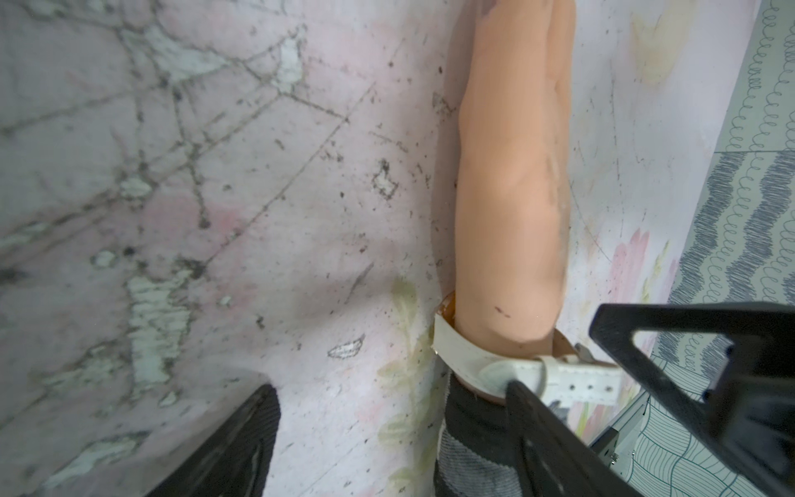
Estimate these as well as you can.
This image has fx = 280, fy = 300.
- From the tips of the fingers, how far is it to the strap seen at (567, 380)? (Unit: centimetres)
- 6.1 cm
